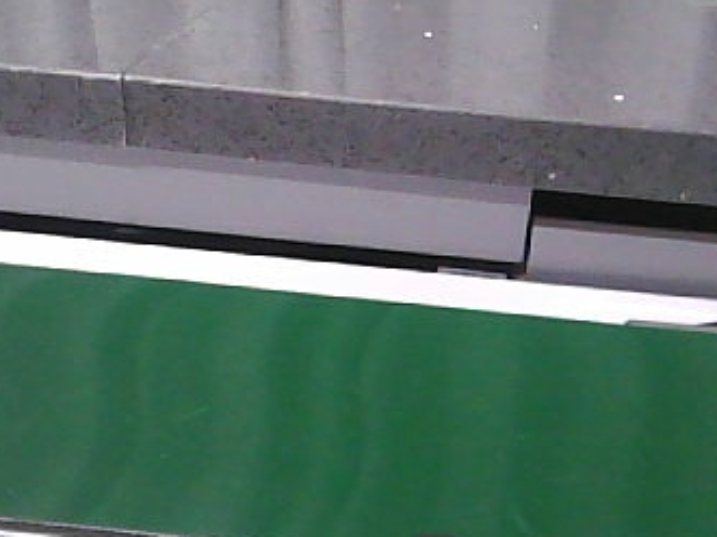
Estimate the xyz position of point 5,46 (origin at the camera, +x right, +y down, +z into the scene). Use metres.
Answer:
(-0.194, -0.122, 0.608)

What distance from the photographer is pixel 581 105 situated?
0.58m

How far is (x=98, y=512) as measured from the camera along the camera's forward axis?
0.948ft

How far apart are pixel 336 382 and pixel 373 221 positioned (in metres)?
0.25

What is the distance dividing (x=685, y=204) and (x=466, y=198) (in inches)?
4.74

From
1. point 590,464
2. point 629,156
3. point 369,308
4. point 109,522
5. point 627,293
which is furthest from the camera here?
point 627,293

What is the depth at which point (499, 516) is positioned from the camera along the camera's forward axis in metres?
0.29

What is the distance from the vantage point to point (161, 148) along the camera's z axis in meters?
0.58

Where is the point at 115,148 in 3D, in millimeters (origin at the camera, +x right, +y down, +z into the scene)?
(-131, -65, 589)

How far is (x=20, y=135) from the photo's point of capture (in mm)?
589

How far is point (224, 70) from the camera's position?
0.59 m

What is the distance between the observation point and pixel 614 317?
56.3cm

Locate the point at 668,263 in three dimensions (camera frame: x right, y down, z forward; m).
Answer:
(0.173, -0.003, 0.592)

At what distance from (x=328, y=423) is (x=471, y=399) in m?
0.05

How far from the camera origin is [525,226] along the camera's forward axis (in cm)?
59.1

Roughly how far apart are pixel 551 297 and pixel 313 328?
0.23 m

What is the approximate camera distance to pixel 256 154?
22.75 inches

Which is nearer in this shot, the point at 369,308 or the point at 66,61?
the point at 369,308

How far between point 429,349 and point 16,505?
151 mm

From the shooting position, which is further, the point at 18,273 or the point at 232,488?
the point at 18,273

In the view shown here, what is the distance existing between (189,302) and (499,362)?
4.64 inches

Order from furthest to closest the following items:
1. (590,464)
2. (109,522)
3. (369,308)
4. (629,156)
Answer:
1. (629,156)
2. (369,308)
3. (590,464)
4. (109,522)
